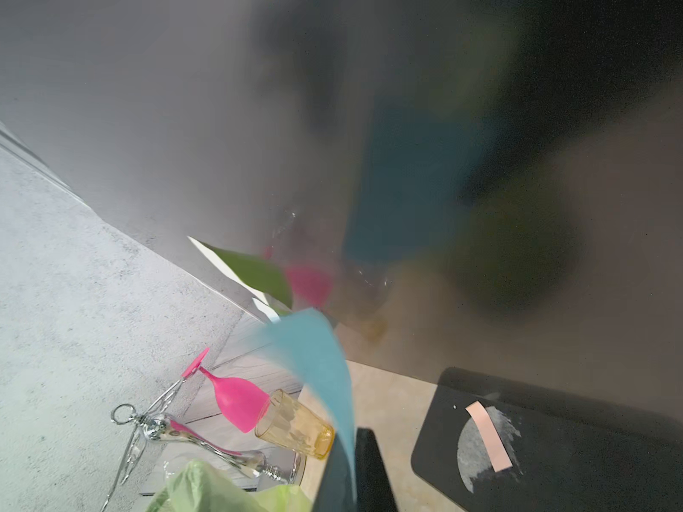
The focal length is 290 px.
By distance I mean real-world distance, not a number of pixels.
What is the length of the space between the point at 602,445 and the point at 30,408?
0.838 m

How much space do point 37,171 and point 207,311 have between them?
1.392 ft

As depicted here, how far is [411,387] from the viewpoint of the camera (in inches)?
17.63

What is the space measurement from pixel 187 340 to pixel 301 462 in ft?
1.200

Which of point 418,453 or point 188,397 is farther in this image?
point 188,397

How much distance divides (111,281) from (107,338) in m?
0.112

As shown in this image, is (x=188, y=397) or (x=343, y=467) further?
(x=188, y=397)

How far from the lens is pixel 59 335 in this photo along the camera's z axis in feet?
1.896

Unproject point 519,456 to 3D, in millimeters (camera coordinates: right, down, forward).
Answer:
(178, 187, 271)

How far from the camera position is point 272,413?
19.55 inches

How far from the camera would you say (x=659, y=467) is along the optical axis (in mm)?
193

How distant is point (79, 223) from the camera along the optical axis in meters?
0.643

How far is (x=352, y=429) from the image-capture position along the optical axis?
0.086m

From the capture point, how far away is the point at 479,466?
0.296 meters

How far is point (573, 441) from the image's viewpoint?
9.44 inches

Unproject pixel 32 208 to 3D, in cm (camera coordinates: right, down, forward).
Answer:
(-61.5, -8.7, 60.9)

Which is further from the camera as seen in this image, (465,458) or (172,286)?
(172,286)
